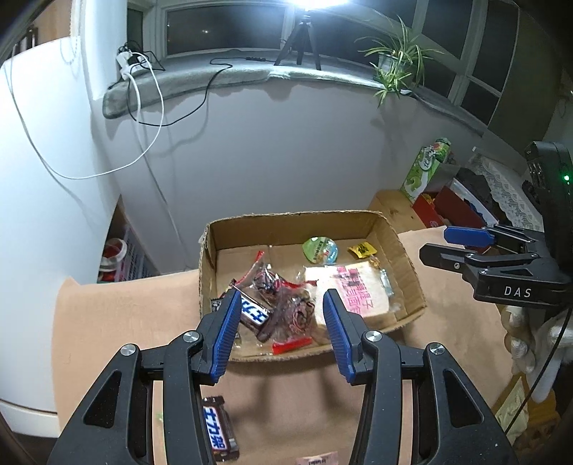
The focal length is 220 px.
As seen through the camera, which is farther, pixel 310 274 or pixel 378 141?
pixel 378 141

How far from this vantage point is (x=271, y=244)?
31.9 cm

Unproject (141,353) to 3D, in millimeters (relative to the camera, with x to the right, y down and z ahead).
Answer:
(-56, 47, 66)

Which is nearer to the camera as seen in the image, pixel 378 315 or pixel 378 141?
pixel 378 315

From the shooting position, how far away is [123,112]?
36.1 centimetres

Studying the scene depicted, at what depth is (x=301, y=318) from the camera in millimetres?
216

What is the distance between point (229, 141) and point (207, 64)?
0.245 m

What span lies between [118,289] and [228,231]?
0.624 ft

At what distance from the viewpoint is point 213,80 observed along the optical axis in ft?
1.298

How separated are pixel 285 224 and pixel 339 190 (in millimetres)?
579

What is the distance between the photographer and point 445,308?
0.284m

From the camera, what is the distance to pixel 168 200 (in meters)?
0.633

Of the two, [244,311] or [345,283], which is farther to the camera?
[345,283]

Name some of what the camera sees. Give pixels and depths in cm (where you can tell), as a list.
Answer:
- chocolate bar (217, 427)
- tan table cover (107, 322): 21.6 cm
- small pink-edged packet (317, 459)
- cardboard box (405, 257): 26.6 cm

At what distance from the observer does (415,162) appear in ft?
2.522

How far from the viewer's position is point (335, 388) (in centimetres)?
21.1

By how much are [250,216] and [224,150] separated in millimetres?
381

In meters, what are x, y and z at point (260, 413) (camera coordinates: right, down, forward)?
(-0.024, 0.195, 0.185)
